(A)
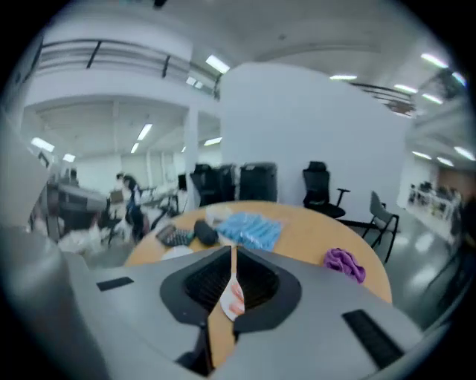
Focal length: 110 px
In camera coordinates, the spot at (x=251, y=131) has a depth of 2.11 m.
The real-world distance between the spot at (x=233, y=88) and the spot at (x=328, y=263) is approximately 3.26 m.
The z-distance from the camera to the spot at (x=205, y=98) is 2.18 m.
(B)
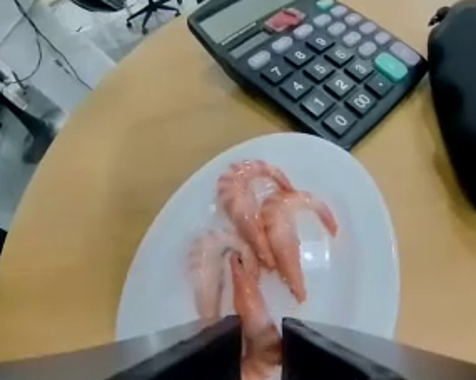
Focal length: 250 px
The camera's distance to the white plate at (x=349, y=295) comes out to 0.10 m.
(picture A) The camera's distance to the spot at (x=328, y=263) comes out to 0.24 m.
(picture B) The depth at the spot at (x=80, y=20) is 2.44 m.
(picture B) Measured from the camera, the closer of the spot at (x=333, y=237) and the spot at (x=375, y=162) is the spot at (x=333, y=237).
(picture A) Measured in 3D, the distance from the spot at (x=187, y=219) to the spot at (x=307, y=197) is 1.72 m.
